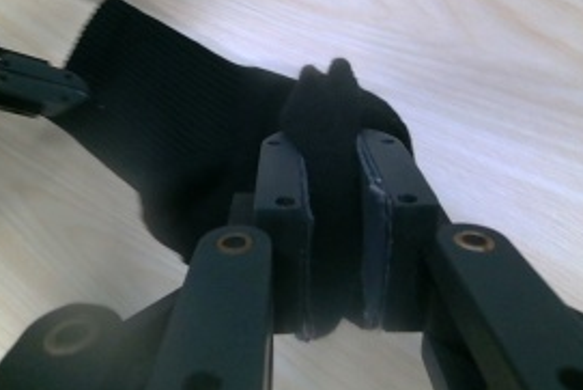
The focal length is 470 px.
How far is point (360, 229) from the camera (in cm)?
9.1
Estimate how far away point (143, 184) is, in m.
0.223
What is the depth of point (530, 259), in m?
0.179
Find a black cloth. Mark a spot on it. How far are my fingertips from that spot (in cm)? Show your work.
Where the fingertips would meet: at (324, 167), depth ~ 11.2 cm
Black cloth: at (181, 113), depth ~ 22.6 cm
Ahead = object depth - fingertip depth = 22.6 - 11.2 = 11.4 cm
Right of the fingertips ~ -6.0 cm
Down from the fingertips ~ -1.9 cm
Total distance = sqrt(ahead**2 + right**2 + down**2) = sqrt(11.4**2 + (-6.0)**2 + (-1.9)**2) = 13.0 cm
